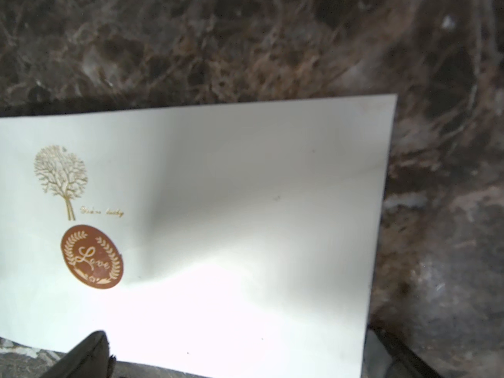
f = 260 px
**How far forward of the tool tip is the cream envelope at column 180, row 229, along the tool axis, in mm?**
21

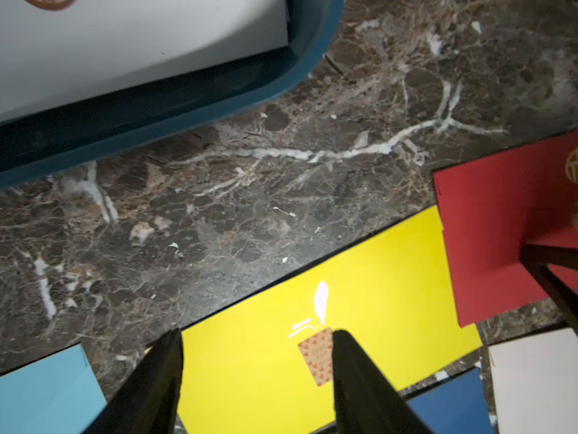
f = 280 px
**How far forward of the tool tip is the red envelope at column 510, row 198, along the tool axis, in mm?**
112

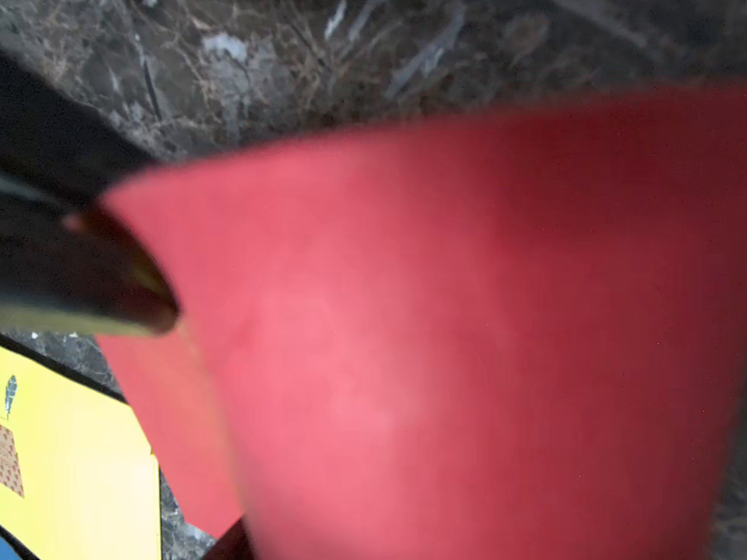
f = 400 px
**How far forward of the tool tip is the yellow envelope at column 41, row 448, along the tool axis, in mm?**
75

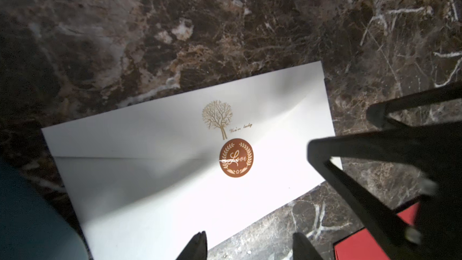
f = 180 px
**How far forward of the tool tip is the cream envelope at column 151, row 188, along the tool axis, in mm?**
36

